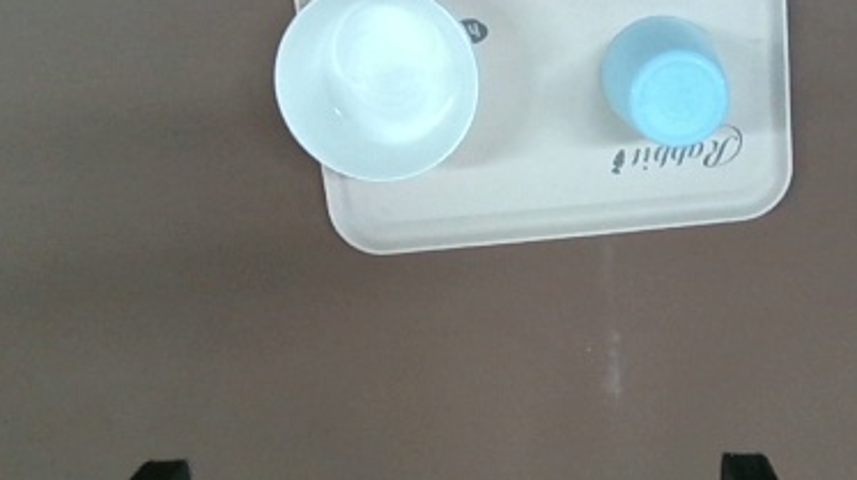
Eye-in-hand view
Which vertical edge of the frame is the closest one to the light blue cup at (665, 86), left or right?
right
Swinging the camera right or left would put the light blue cup closer to the centre of view. Which is it?
right
